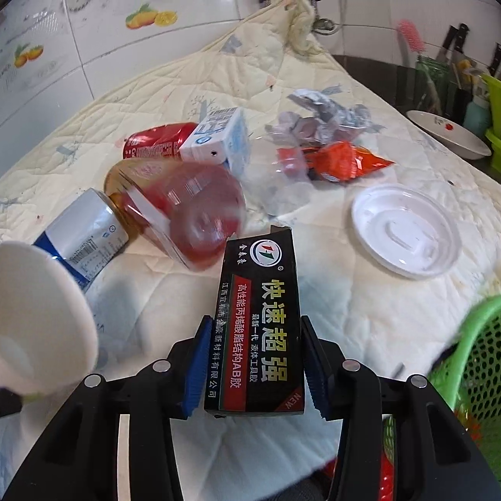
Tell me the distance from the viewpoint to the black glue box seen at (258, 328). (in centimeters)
Around 11 cm.
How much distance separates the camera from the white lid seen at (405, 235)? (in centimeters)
Maybe 17 cm.
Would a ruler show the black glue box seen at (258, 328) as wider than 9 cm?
nope
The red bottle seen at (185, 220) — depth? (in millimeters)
About 140 mm from the camera.
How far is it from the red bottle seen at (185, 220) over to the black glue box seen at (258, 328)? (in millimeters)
Looks like 78 mm.
